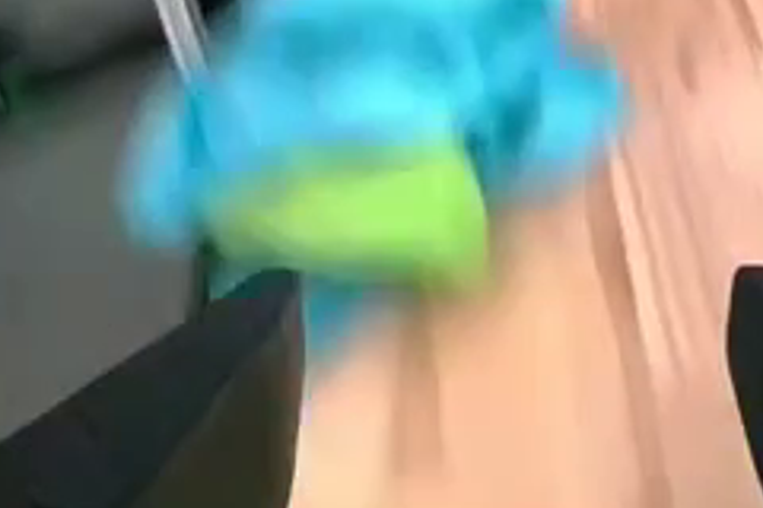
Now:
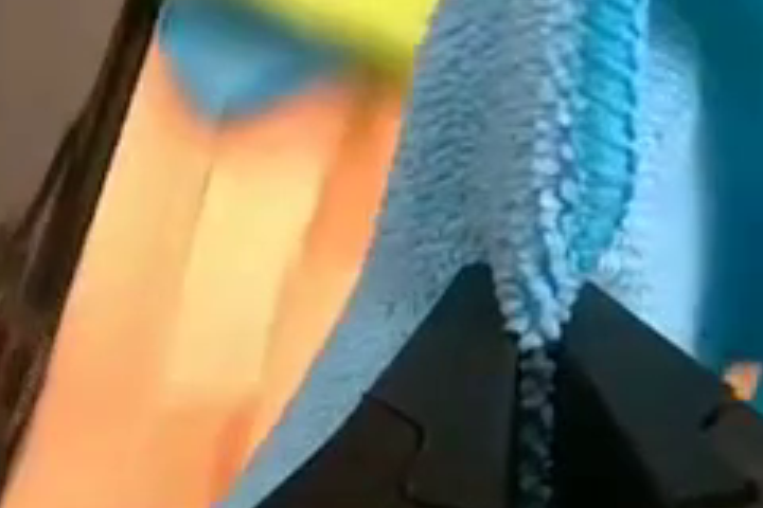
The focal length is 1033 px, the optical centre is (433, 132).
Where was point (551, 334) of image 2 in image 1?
on the gripper
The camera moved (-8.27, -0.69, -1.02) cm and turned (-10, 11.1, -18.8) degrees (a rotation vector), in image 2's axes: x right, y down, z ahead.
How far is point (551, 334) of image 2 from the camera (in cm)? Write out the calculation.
In image 1: it moves with the camera, so can't triangulate
Estimated depth ≈ 8.8 cm
